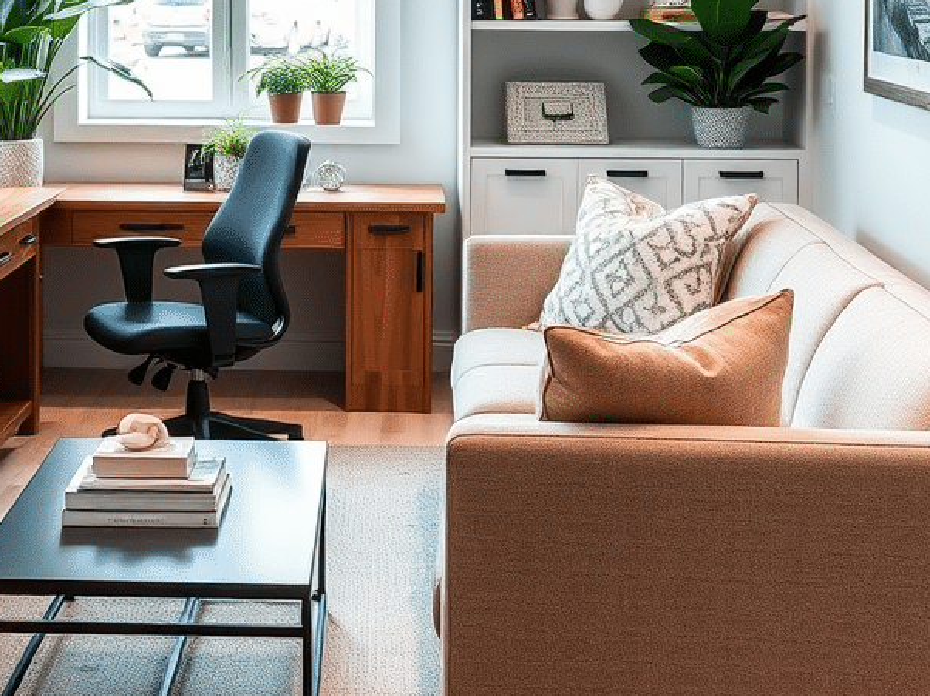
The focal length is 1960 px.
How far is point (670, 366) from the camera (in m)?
2.916
